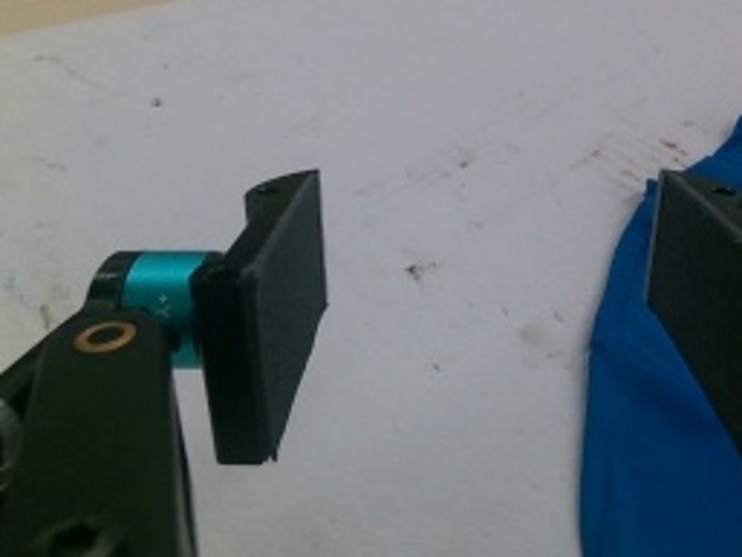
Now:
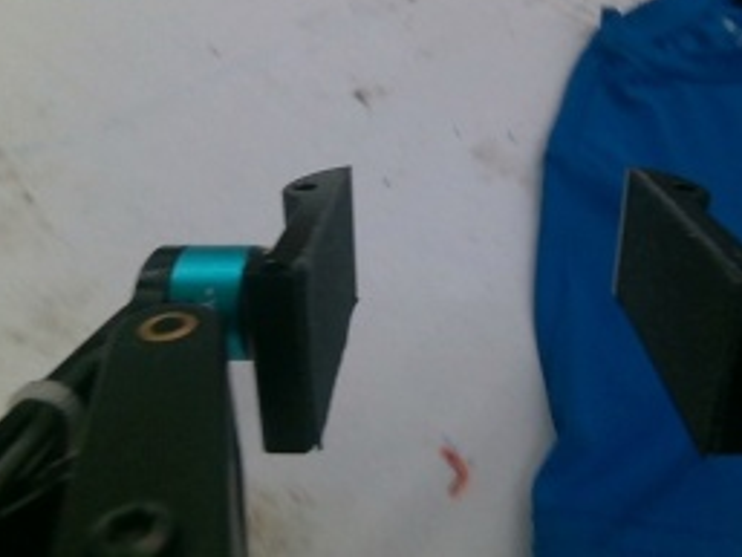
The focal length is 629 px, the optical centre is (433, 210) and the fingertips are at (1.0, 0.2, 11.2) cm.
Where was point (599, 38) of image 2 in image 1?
[643, 208]
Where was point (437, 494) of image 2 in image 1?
out of view
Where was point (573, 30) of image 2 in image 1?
[619, 197]
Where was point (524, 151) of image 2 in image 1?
[570, 333]
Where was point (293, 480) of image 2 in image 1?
out of view
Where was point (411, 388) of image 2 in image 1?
out of view
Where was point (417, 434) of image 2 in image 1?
out of view
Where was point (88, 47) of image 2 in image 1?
[165, 218]
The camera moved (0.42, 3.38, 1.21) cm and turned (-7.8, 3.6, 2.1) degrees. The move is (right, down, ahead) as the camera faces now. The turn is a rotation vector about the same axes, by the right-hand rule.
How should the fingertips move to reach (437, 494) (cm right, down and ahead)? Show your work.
Same point in image 1: out of view, so can't triangulate
Depth by eye ≈ 14.9 cm
Right of the camera = (x − centre x) × depth / focal length = (437 − 433) × 14.9 / 629 = 0.1 cm
Down from the camera = (y − centre y) × depth / focal length = (494 − 210) × 14.9 / 629 = 6.7 cm
From the fingertips = (right, down, depth) − fingertips = (0.1, 6.7, 14.9) − (1.0, 0.2, 11.2) = (-0.9, 6.5, 3.7) cm
Between the fingers? no
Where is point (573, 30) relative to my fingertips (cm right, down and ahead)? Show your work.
Same point in image 1: (619, 197)
Lens distortion: small
Corrected for the turn = (619, 197) rotated by (7.8, -3.6, -2.1) degrees = (577, 105)
Disparity in y = 105 − 30 = 75 px
Pixels from centre = 105 − 210 = -105 px
Depth = (focal length × move down − pixels from centre × move ahead) / disparity = (629 × 3.38 − (-105) × 1.21) / 75 = (2126.02 − (-127.05)) / 75 = 2253.07 / 75 = 30.0 cm
Right of the camera = (x − centre x) × depth / focal length = (573 − 433) × 30.0 / 629 = 6.7 cm
Down from the camera = (y − centre y) × depth / focal length = (30 − 210) × 30.0 / 629 = -8.6 cm
From the fingertips = (right, down, depth) − fingertips = (6.7, -8.6, 30.0) − (1.0, 0.2, 11.2) = (5.7, -8.8, 18.8) cm
Between the fingers? no
